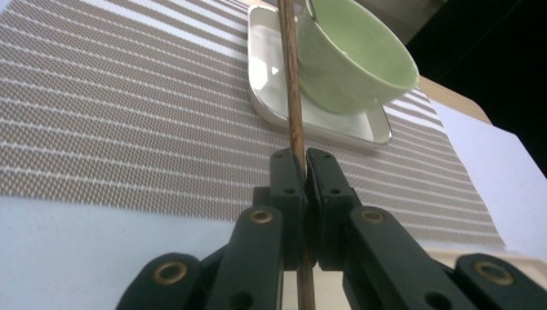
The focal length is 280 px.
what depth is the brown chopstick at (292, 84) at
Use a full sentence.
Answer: From where the picture was taken, the brown chopstick at (292, 84) is about 14.2 centimeters away.
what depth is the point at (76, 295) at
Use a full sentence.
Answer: From where the picture was taken, the point at (76, 295) is about 11.5 centimeters away.
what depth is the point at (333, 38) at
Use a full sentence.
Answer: From where the picture was taken, the point at (333, 38) is about 28.6 centimeters away.
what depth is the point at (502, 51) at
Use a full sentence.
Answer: From where the picture was taken, the point at (502, 51) is about 118.1 centimeters away.
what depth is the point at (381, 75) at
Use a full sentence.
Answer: From where the picture was taken, the point at (381, 75) is about 28.1 centimeters away.
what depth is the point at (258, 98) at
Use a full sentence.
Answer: From where the picture was taken, the point at (258, 98) is about 21.2 centimeters away.
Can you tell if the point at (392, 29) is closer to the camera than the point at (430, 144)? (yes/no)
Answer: No.
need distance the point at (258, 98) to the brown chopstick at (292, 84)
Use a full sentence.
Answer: The estimated distance from the brown chopstick at (292, 84) to the point at (258, 98) is 7.3 centimeters.
